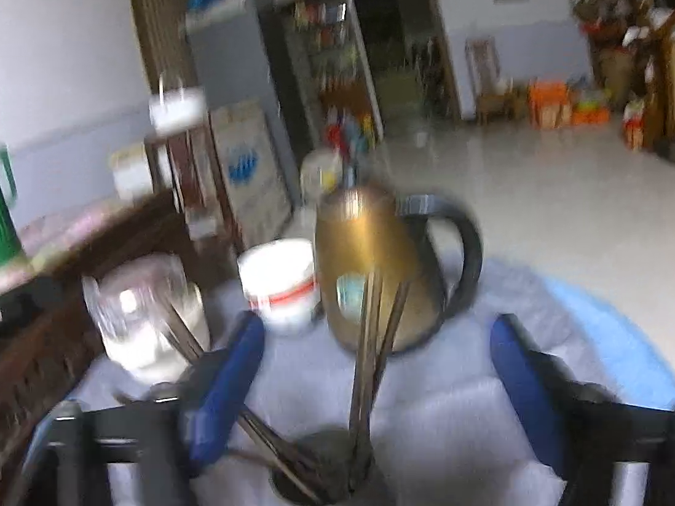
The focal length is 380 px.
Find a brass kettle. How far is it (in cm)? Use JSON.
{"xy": [367, 228], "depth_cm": 40.9}
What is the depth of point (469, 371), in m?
0.398
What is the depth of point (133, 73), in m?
1.948
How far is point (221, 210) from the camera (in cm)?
152.4
